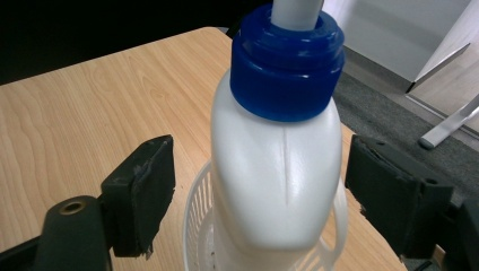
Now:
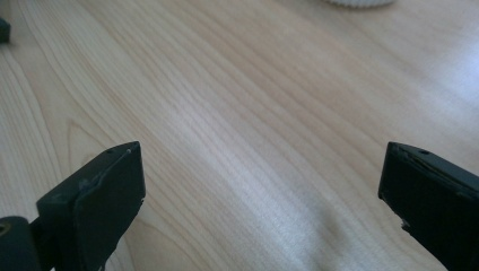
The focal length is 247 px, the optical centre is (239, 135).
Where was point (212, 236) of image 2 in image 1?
out of view
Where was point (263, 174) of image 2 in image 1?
out of view
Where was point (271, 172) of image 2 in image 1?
out of view
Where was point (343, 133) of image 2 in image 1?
out of view
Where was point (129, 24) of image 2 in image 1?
out of view
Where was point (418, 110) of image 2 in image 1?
out of view
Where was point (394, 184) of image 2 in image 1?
on the gripper
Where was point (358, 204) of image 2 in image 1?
out of view
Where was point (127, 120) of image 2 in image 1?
out of view
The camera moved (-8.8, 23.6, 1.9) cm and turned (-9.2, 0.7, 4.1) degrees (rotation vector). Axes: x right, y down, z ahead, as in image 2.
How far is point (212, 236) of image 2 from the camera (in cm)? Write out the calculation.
Same point in image 1: out of view, so can't triangulate
Depth ≈ 11.9 cm
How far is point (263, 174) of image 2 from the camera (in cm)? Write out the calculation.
Same point in image 1: out of view, so can't triangulate
Depth ≈ 13.6 cm
